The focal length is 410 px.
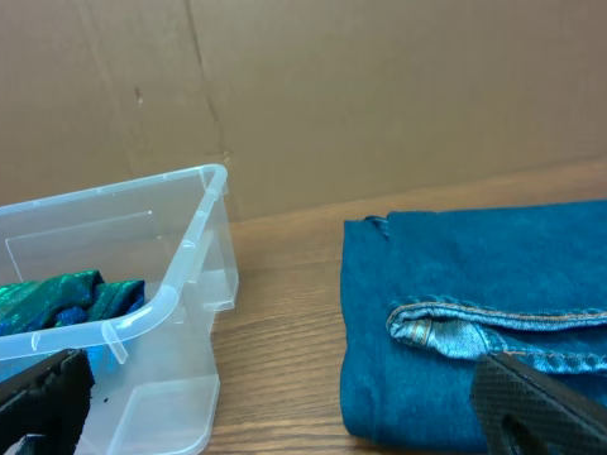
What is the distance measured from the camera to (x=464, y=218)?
0.425 m

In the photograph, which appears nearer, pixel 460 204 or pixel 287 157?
pixel 460 204

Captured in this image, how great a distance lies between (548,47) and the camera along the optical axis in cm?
55.0

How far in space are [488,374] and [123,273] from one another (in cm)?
48.2

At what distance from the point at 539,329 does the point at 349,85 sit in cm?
40.6

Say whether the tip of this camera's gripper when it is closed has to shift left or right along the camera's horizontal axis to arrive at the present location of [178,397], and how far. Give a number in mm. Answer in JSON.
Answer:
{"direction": "left", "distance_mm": 87}

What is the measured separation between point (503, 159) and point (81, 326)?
1.935 ft

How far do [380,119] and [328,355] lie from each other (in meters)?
0.361

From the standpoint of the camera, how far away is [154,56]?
1.785 feet

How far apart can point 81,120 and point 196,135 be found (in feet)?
0.553

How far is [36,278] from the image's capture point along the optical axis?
1.615 feet

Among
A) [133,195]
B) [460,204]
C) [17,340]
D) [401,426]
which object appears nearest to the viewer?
[17,340]

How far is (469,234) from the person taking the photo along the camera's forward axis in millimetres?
398

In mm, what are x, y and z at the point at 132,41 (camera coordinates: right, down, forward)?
(-230, -251, 536)

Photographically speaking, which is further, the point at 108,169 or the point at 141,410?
the point at 108,169

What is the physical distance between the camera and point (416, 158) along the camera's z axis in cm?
60.8

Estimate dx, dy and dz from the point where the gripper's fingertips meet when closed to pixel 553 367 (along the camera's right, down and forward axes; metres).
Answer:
(0.148, 0.045, 0.146)

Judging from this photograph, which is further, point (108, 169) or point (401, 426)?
point (108, 169)

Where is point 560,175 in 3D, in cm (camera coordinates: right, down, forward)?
(34.8, -7.1, 57.1)

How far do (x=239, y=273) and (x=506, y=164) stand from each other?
1.373ft

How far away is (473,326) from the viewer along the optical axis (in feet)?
0.877

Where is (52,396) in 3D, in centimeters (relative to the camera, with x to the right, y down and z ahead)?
(-5.0, 3.4, 7.9)

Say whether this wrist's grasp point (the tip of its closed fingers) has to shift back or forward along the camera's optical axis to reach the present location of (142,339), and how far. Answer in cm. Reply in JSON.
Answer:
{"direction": "forward", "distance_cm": 12.9}

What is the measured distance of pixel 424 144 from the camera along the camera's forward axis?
1.967 ft

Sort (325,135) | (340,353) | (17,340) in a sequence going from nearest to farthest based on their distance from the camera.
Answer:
1. (17,340)
2. (340,353)
3. (325,135)

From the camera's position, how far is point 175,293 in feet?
0.779

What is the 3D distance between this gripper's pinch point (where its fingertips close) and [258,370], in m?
0.270
